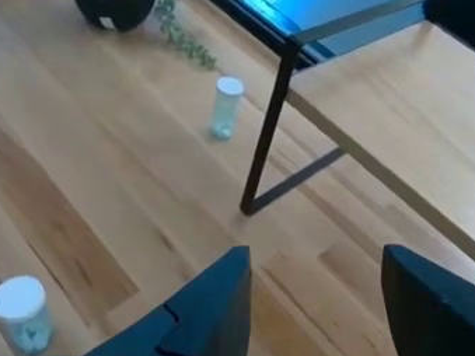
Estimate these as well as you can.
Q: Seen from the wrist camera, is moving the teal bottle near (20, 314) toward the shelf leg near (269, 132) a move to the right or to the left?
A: Right.
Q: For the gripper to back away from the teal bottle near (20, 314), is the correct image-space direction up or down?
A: Up.
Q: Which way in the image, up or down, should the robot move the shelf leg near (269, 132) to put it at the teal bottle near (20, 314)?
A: Down.
